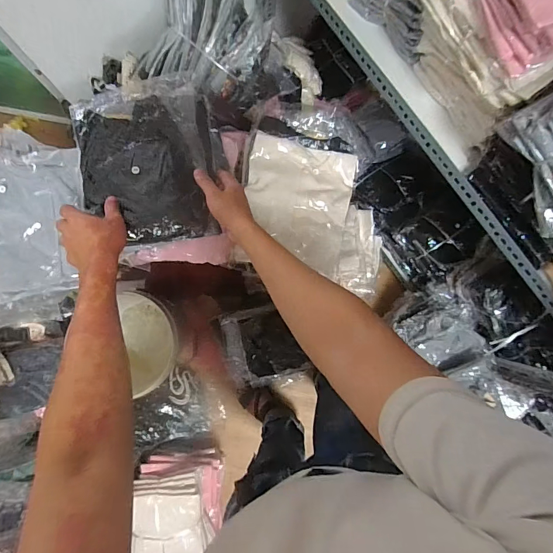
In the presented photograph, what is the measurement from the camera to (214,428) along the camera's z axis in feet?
4.341

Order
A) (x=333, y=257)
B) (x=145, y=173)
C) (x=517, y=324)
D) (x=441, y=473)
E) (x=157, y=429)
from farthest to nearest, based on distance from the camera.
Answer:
(x=157, y=429)
(x=517, y=324)
(x=333, y=257)
(x=145, y=173)
(x=441, y=473)

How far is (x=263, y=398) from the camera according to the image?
132.1 centimetres

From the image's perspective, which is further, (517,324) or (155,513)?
(155,513)

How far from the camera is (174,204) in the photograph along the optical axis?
2.019ft

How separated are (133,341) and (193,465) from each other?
0.460 m

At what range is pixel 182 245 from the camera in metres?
0.720

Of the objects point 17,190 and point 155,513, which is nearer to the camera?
point 17,190

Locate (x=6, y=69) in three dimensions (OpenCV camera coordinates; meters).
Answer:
(-0.988, -0.758, 1.288)

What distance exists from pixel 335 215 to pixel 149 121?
0.382m

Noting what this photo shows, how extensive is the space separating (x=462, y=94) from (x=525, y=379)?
76.6cm

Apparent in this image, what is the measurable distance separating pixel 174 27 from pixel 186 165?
370 mm

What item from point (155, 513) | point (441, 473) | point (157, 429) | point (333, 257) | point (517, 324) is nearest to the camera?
point (441, 473)

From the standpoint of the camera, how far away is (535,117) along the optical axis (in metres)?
0.544

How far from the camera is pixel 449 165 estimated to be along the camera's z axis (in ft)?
2.484

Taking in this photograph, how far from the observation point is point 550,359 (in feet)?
3.345

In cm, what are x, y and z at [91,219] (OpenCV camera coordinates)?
(-27.1, -8.5, 53.0)

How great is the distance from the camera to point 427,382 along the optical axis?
0.301m

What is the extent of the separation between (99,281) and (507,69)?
2.112 ft

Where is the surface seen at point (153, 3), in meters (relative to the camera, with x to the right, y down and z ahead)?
(-0.288, -0.636, 0.821)

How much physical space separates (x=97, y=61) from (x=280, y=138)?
51.8 cm

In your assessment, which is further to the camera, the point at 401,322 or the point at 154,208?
the point at 401,322

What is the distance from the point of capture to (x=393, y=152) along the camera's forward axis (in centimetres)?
125.4
